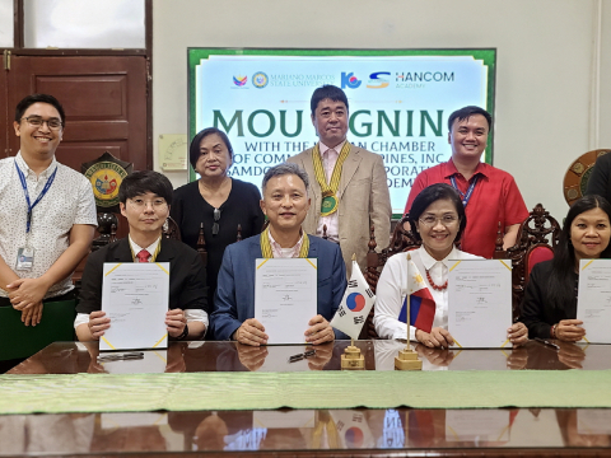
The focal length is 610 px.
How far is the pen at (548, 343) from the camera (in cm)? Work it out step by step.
Edge pixels: (534, 338), (559, 349)
Physical size across the view ≈ 9.4 cm
Apparent size = sqrt((559 - 534)^2 + (349 - 338)^2) = 27 px
Depth = focal length * physical size / apparent size = 610 * 9.4 / 27 = 212.4 cm
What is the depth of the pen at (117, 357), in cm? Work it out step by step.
Edge pixels: (97, 357), (143, 355)
Physical size across the view ≈ 14.3 cm
Apparent size = sqrt((143 - 97)^2 + (357 - 355)^2) = 46 px
Depth = focal length * physical size / apparent size = 610 * 14.3 / 46 = 189.6 cm
